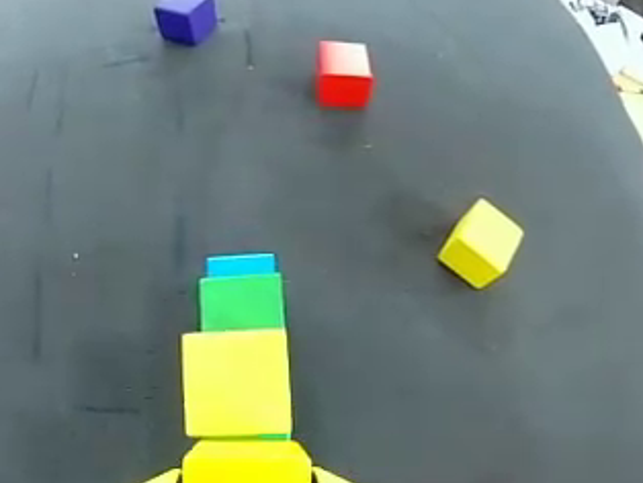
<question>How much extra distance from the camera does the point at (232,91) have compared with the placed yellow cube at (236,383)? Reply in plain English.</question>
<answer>The distance from the camera to the point at (232,91) exceeds that to the placed yellow cube at (236,383) by 14.9 centimetres.</answer>
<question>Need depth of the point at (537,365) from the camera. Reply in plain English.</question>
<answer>The distance from the camera to the point at (537,365) is 22.1 centimetres.</answer>
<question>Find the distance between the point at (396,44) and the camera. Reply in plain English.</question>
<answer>From the viewpoint of this photo, the point at (396,44) is 30.0 centimetres away.</answer>
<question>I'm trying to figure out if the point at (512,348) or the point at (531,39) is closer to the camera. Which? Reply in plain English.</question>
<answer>Of the point at (512,348) and the point at (531,39), the shallower in depth is the point at (512,348).</answer>
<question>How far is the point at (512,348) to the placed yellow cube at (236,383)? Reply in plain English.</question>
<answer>The distance of the point at (512,348) from the placed yellow cube at (236,383) is about 17.2 centimetres.</answer>
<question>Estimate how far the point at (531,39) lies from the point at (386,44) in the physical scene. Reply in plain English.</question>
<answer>The distance from the point at (386,44) to the point at (531,39) is 15.4 centimetres.</answer>
